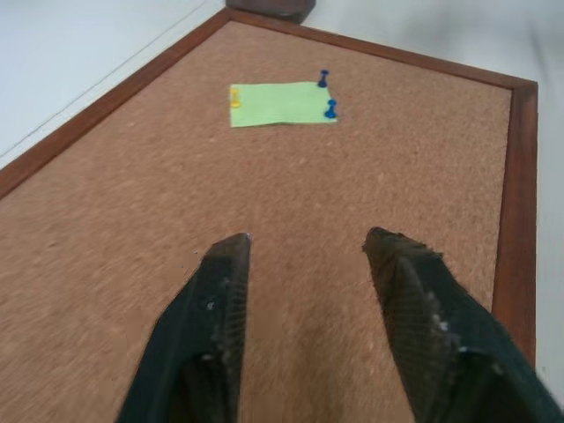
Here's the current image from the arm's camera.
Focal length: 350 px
I'm wondering how far the spot at pixel (x=530, y=278) is from the spot at pixel (x=388, y=188).
[1] 3.4 inches
[2] 2.0 inches
[1] 3.4 inches
Which one is closer to the lens, the spot at pixel (x=14, y=369) or the spot at pixel (x=187, y=189), in this image?
[1] the spot at pixel (x=14, y=369)
[2] the spot at pixel (x=187, y=189)
[1] the spot at pixel (x=14, y=369)
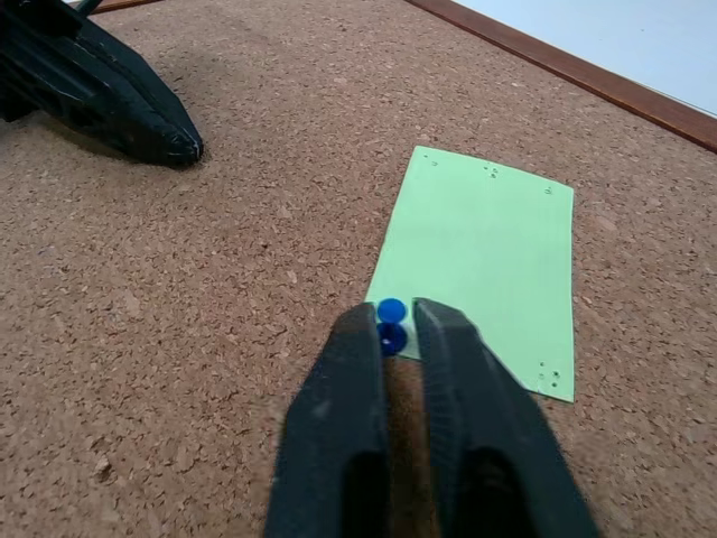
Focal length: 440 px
I'm wondering how far the spot at pixel (x=695, y=298) is from the spot at pixel (x=642, y=148).
[1] 3.9 inches
[2] 2.6 inches
[2] 2.6 inches
Which one is closer to the lens, the spot at pixel (x=222, y=235) or the spot at pixel (x=235, y=99), in this image?
[1] the spot at pixel (x=235, y=99)
[2] the spot at pixel (x=222, y=235)
[2] the spot at pixel (x=222, y=235)
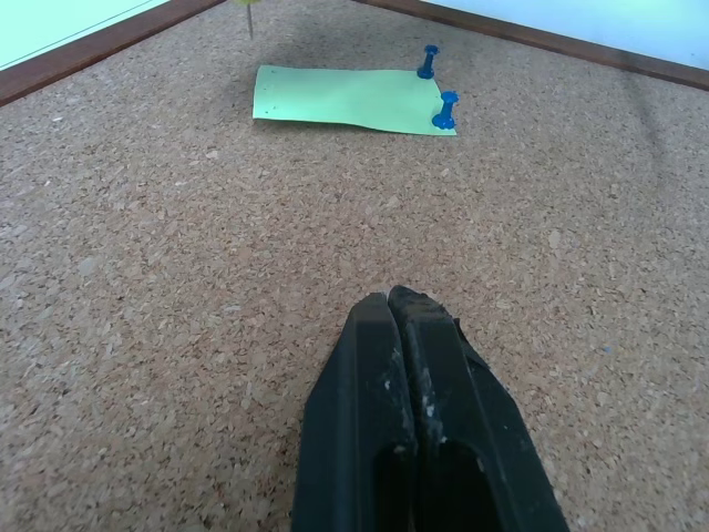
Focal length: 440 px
I'm wondering how far the spot at pixel (x=96, y=371) is from the spot at pixel (x=96, y=283).
1.0 inches
Which one is closer to the lens, the spot at pixel (x=277, y=447) or the spot at pixel (x=96, y=283), in this image?
[1] the spot at pixel (x=96, y=283)
[2] the spot at pixel (x=277, y=447)
[2] the spot at pixel (x=277, y=447)
